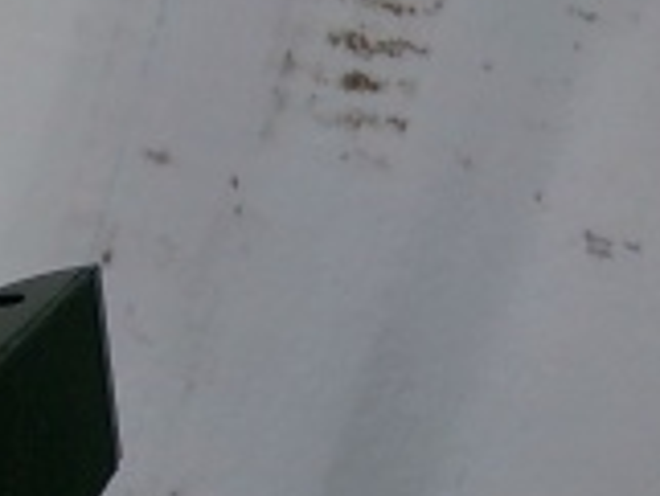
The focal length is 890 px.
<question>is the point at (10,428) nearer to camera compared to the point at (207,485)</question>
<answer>yes</answer>
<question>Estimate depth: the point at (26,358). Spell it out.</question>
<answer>eighty-six millimetres</answer>
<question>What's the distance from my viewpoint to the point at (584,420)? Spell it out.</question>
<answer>two hundred thirty-nine millimetres</answer>
